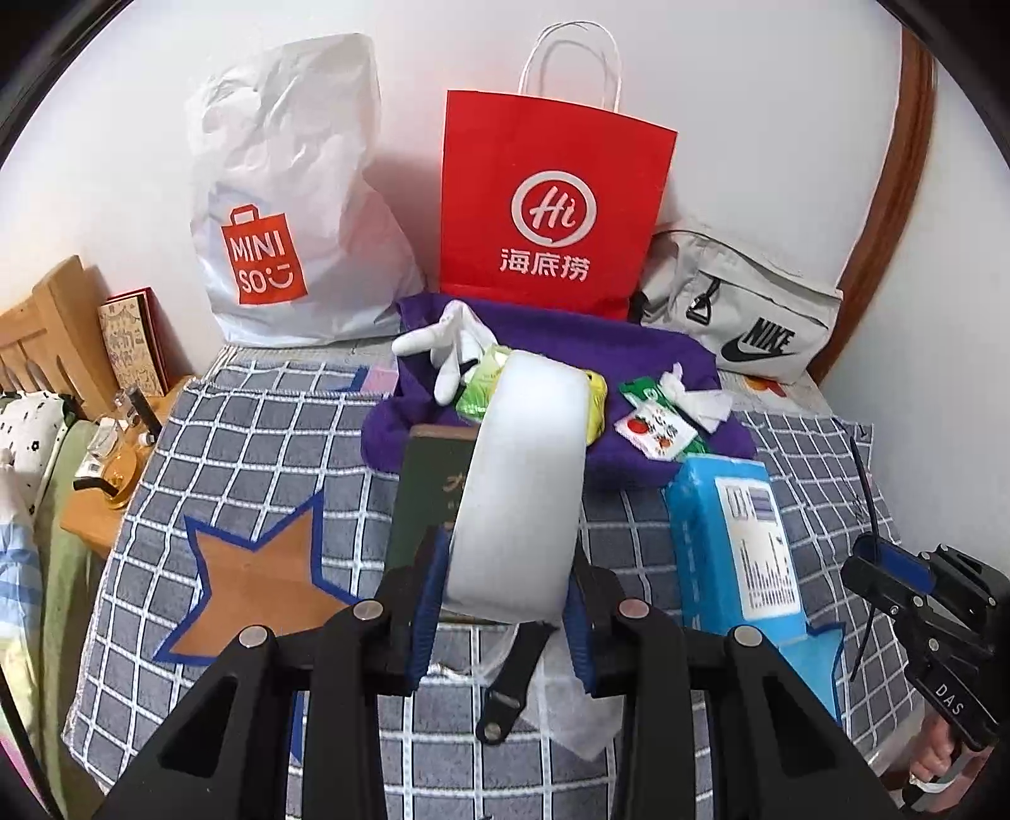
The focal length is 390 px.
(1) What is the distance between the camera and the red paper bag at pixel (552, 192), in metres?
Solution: Roughly 0.326 metres.
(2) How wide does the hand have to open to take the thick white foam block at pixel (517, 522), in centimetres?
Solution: Roughly 3.2 centimetres.
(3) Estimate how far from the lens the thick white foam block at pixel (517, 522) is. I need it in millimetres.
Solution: Roughly 100 millimetres.
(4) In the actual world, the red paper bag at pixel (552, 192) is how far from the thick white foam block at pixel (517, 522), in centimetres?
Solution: Roughly 35.2 centimetres.
